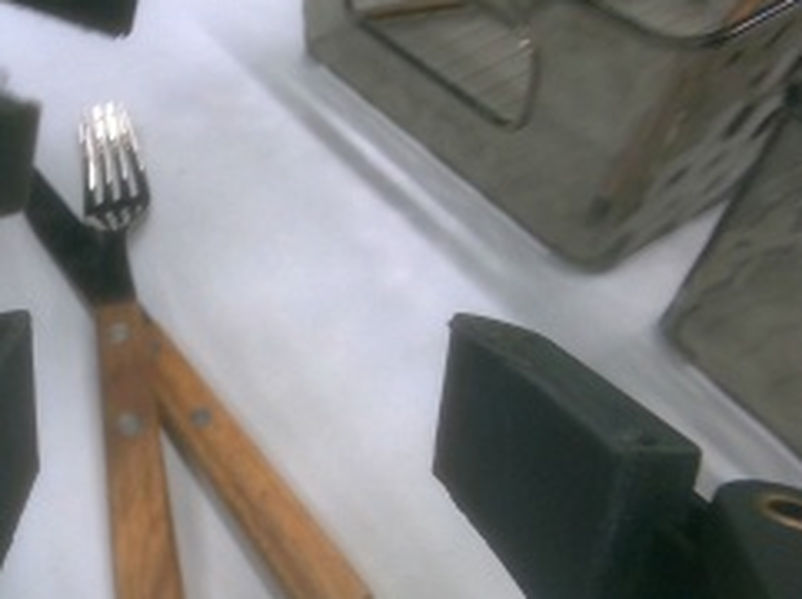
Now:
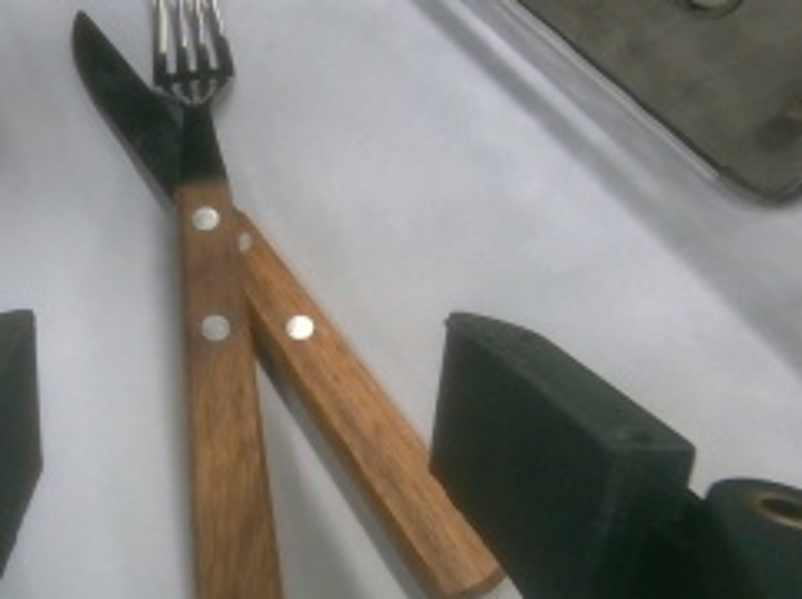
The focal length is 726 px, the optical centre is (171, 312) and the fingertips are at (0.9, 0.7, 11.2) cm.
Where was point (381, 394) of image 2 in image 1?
[267, 466]
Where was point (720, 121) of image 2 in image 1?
[546, 206]
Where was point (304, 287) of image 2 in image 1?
[206, 381]
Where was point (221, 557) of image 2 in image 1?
out of view
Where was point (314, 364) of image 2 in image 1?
[213, 446]
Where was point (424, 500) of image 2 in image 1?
[300, 552]
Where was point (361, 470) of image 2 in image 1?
[251, 531]
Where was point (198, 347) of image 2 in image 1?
[115, 441]
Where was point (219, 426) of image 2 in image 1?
[132, 505]
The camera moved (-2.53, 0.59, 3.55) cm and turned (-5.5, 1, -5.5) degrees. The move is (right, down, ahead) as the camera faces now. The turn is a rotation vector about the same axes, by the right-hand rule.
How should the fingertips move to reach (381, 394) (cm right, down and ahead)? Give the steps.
Same point in image 1: (267, 466)
Lens distortion: small
Without the rotation = (267, 466) rotated by (5.5, -1, 5.5) degrees = (241, 402)
Disparity in x = 241 - 381 = -140 px
Pixels from centre = 241 - 171 = 70 px
Depth = (focal length · move right - pixels from centre · move ahead) / disparity = (726 · (-2.53) - 70 · 3.55) / (-140) = (-1836.78 - 248.5) / (-140) = -2085.28 / (-140) = 14.9 cm
Right of the camera = (x - centre x) · depth / focal length = (381 - 171) · 14.9 / 726 = 4.3 cm
Down from the camera = (y - centre y) · depth / focal length = (394 - 312) · 14.9 / 726 = 1.7 cm
Offset = (right, down, depth) - fingertips = (4.3, 1.7, 14.9) - (0.9, 0.7, 11.2) = (3.4, 1.0, 3.7) cm
If I closed now, would that point be between the fingertips? no
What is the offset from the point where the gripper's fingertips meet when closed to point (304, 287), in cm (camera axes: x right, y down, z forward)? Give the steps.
Same point in image 1: (206, 381)
Lens distortion: small
Without the rotation = (206, 381) rotated by (5.5, -1, 5.5) degrees = (190, 314)
Disparity in x = 190 - 304 = -114 px
Pixels from centre = 190 - 171 = 19 px
Depth = (focal length · move right - pixels from centre · move ahead) / disparity = (726 · (-2.53) - 19 · 3.55) / (-114) = (-1836.78 - 67.45) / (-114) = -1904.23 / (-114) = 16.7 cm
Right of the camera = (x - centre x) · depth / focal length = (304 - 171) · 16.7 / 726 = 3.1 cm
Down from the camera = (y - centre y) · depth / focal length = (287 - 312) · 16.7 / 726 = -0.6 cm
Offset = (right, down, depth) - fingertips = (3.1, -0.6, 16.7) - (0.9, 0.7, 11.2) = (2.2, -1.3, 5.5) cm
If I closed now, would that point be between the fingertips? no
